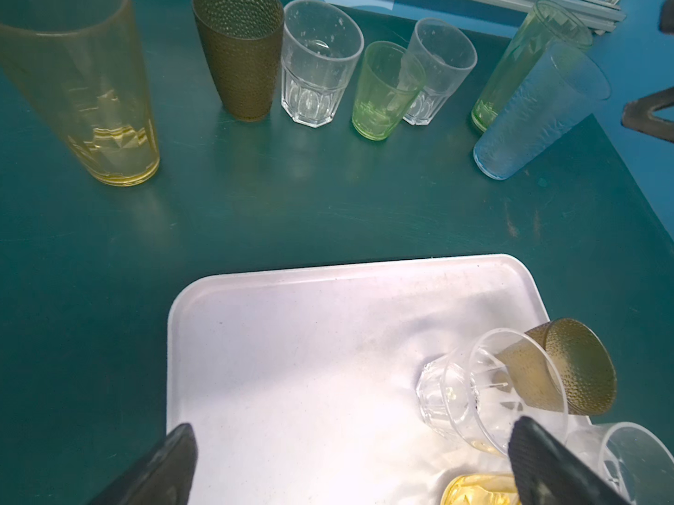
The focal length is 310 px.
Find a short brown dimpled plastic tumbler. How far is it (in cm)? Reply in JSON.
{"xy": [239, 12], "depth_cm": 29.7}
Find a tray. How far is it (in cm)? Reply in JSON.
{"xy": [298, 351], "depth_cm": 26.7}
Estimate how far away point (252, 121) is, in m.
0.35
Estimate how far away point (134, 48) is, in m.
0.20
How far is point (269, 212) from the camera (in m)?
0.31
